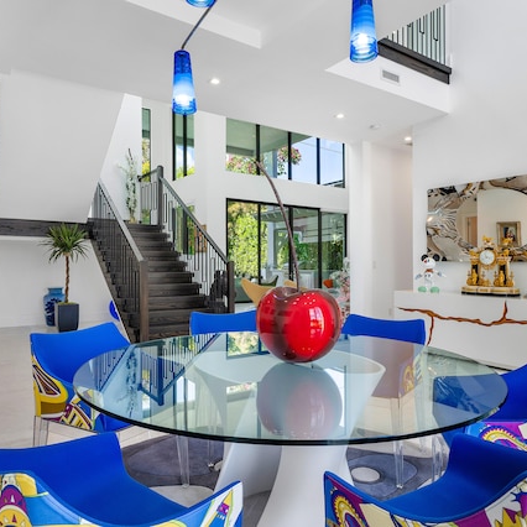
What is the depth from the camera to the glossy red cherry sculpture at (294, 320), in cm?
164.5
